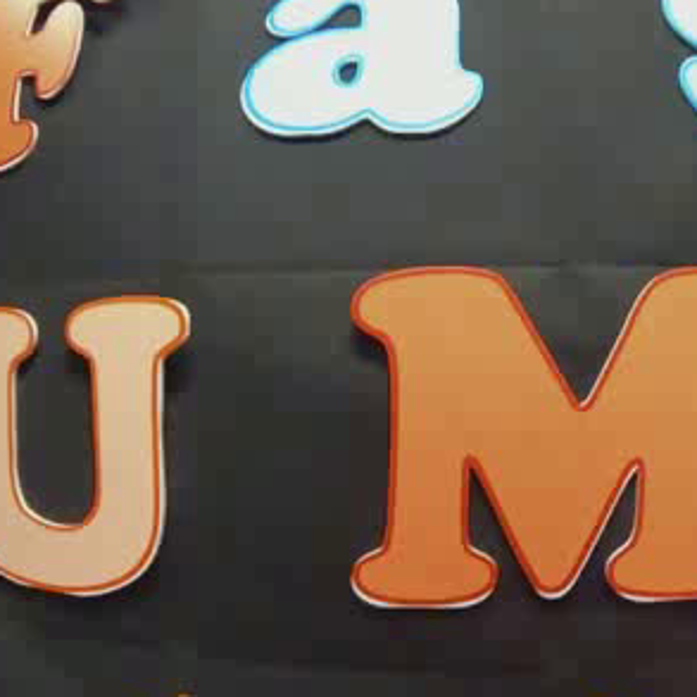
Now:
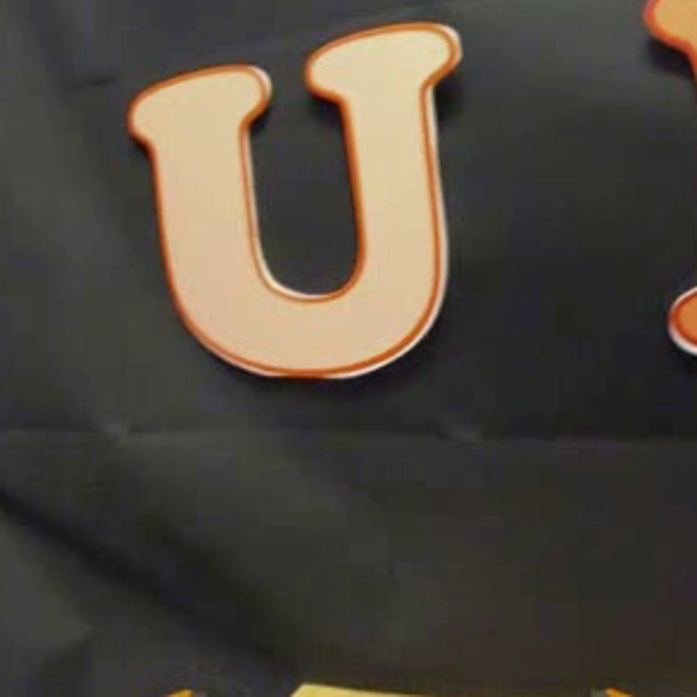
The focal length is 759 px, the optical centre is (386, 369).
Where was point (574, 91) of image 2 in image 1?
[287, 369]
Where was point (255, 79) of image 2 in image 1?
[26, 324]
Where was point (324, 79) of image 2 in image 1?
[79, 337]
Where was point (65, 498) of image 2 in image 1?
out of view
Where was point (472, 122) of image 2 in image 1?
[196, 392]
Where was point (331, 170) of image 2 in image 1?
[79, 419]
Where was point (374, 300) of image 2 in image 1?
[105, 536]
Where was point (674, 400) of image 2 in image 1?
[357, 638]
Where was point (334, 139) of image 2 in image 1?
[83, 391]
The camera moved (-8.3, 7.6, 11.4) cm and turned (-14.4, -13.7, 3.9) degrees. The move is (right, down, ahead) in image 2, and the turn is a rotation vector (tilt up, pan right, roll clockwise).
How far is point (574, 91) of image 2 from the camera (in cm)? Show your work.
Same point in image 1: (287, 369)
Lens distortion: too large to triangulate
Estimated depth ≈ 55.0 cm
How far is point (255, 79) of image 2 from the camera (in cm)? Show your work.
Same point in image 1: (26, 324)
Lens distortion: too large to triangulate
Estimated depth ≈ 66.1 cm
